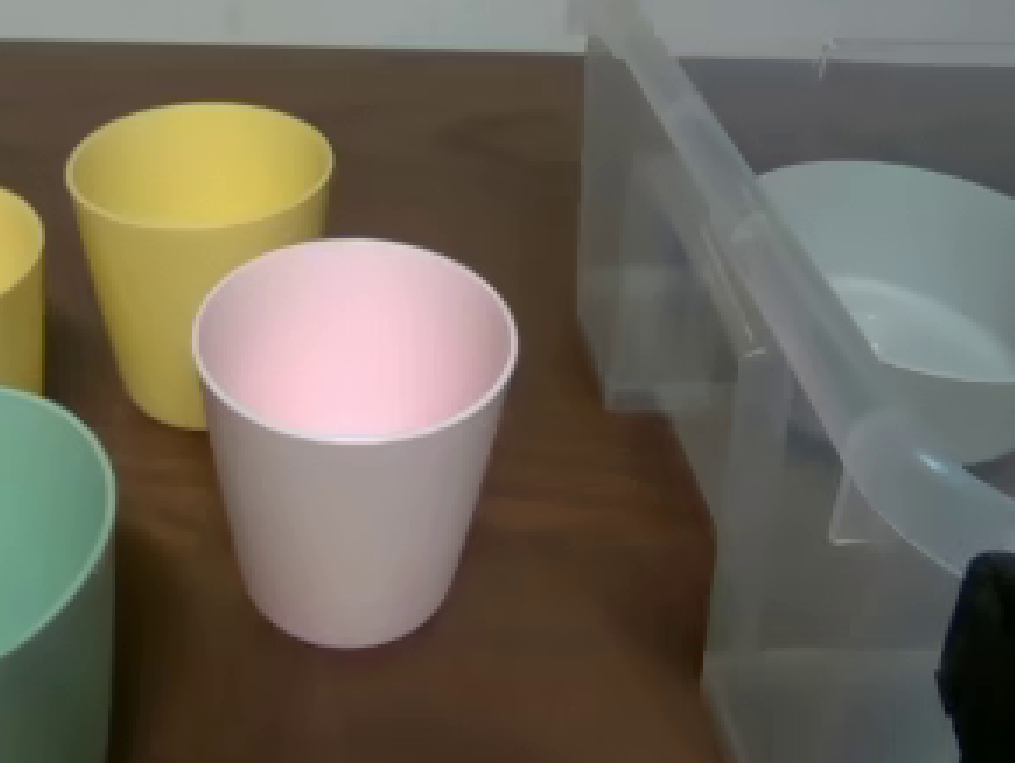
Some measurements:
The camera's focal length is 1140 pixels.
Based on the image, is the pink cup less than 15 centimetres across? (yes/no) Yes
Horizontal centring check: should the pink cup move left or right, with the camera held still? Right
